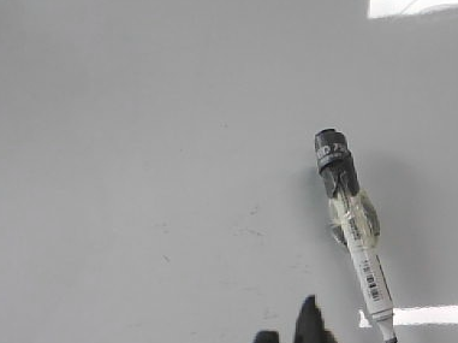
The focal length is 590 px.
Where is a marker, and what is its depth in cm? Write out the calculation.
Location: (352, 213)
Edges: (332, 129), (378, 328)
Apparent span = √((378 - 332)² + (328 - 129)²) = 204 px
True span ≈ 11.9 cm
Distance from the camera = focal length × true span / apparent span = 590 × 11.9 / 204 = 34.4 cm
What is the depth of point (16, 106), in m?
0.387
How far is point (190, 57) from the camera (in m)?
0.391
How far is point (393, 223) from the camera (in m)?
0.365
